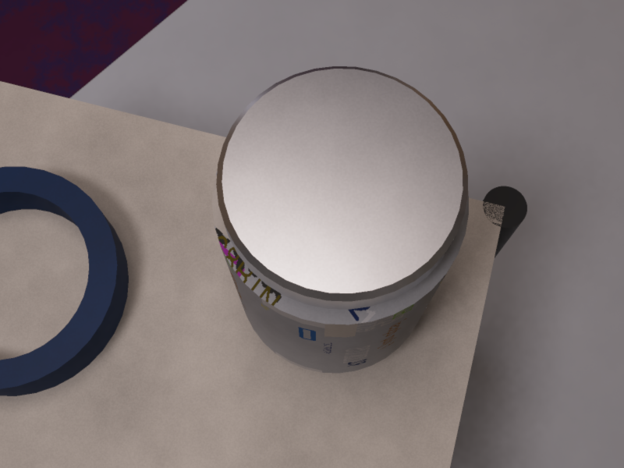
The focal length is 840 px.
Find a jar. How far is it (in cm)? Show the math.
Pixel: (339, 214)
Edges: (222, 148), (443, 279)
Size in pixels = √((443 − 222)² + (279 − 148)²) = 257 px
Real size ≈ 8.2 cm
Distance = focal length × real size ÷ size in pixels = 840 × 8.2 ÷ 257 = 26.8 cm
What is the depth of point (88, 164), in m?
0.406
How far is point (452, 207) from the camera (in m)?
0.256
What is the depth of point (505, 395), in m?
0.644
